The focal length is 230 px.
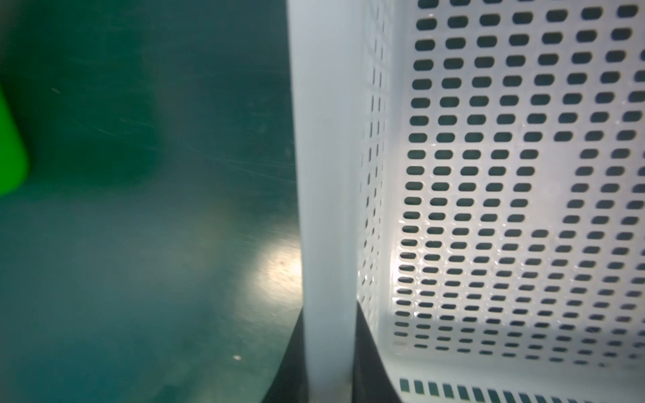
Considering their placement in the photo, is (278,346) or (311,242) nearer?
(311,242)

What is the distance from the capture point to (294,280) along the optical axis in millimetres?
188

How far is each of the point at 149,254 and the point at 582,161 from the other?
32.7 cm

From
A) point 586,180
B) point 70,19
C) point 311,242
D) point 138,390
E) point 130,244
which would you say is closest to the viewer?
point 311,242

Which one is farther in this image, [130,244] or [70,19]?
[130,244]

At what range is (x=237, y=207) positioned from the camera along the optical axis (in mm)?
178

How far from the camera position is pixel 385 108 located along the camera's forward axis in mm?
131

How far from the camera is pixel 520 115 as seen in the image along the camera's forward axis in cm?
13.2

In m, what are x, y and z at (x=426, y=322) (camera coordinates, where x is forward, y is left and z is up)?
(0.175, -0.079, -0.097)

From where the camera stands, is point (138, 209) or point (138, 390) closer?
point (138, 209)

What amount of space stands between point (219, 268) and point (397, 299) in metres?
0.150

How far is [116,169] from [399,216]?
8.91 inches

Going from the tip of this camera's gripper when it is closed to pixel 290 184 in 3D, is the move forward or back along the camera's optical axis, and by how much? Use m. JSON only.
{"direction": "forward", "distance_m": 0.073}

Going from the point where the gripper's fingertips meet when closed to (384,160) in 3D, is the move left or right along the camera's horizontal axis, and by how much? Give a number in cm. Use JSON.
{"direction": "right", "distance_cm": 3.9}

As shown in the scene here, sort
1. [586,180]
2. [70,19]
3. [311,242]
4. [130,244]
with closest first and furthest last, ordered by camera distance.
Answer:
[311,242]
[586,180]
[70,19]
[130,244]

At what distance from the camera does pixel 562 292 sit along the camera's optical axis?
0.157 m

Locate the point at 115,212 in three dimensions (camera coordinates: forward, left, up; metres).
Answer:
(0.196, 0.182, -0.019)

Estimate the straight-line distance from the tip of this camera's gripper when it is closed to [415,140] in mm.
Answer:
110

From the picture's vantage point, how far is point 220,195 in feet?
0.583

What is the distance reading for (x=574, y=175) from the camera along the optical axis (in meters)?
0.137

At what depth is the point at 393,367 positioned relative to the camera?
0.597 feet

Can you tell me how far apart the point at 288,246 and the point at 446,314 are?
5.14 inches

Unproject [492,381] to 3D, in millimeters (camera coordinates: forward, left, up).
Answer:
(175, -130, -140)

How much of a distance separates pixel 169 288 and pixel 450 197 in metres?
0.250

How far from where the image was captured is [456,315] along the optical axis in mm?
171

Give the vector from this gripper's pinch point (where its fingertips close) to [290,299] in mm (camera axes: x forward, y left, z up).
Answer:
(100, 28, -38)

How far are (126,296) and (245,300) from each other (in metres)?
0.125
